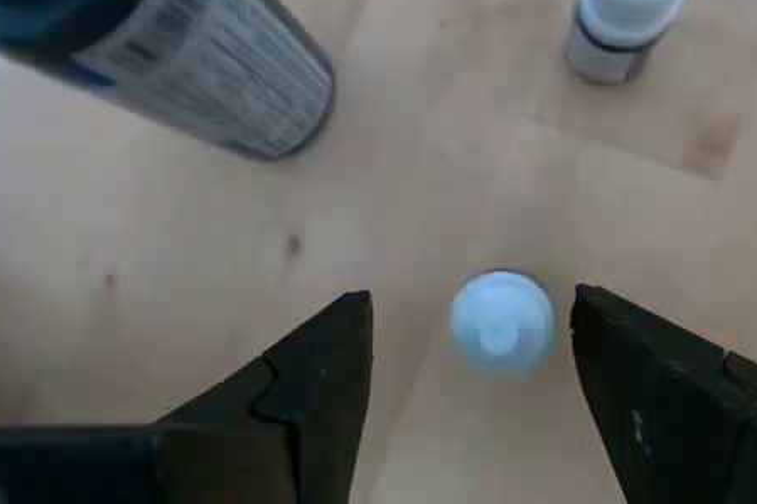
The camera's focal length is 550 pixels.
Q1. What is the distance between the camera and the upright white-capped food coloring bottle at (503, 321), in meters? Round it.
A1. 0.09 m

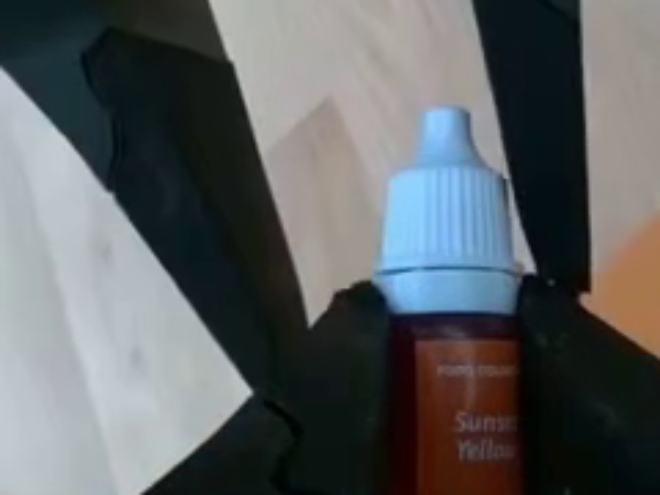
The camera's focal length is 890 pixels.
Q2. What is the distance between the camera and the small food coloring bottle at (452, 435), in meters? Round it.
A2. 0.09 m

